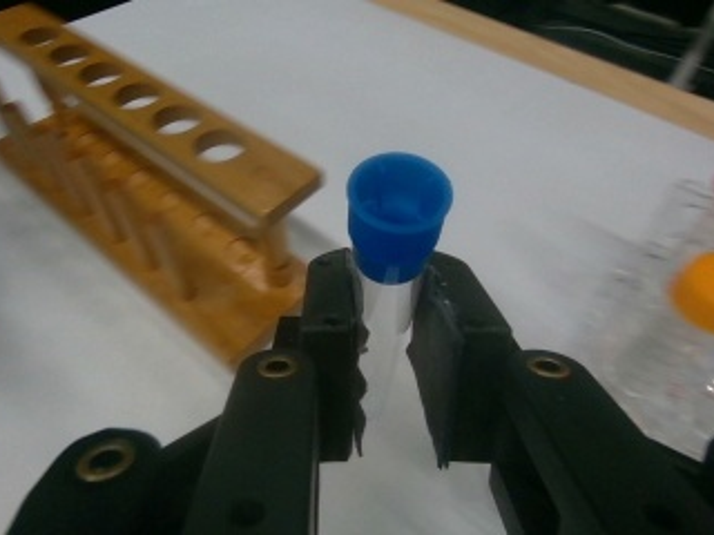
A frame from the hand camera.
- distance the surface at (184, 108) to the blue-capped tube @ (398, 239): 198 mm
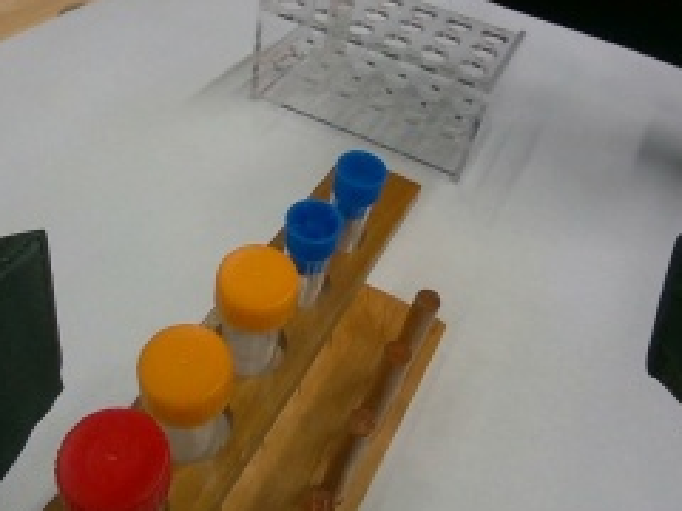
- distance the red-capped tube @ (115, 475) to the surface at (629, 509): 233 mm
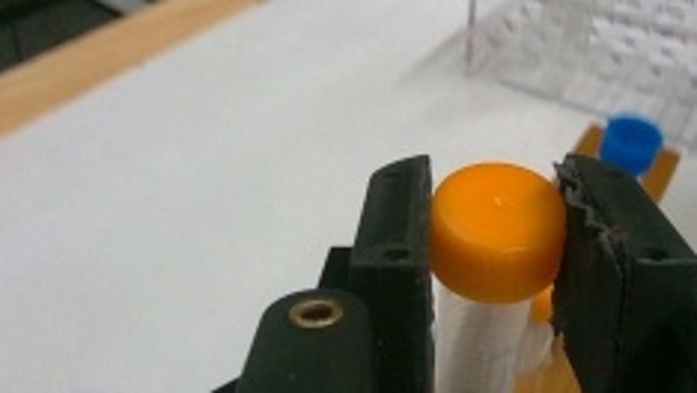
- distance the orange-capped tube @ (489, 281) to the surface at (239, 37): 410 mm
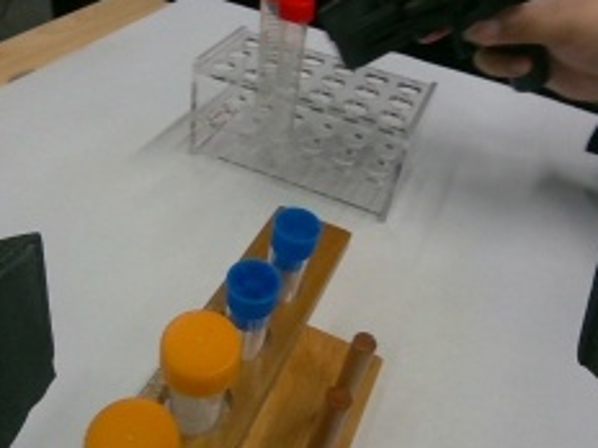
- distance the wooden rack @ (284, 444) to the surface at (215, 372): 120 mm
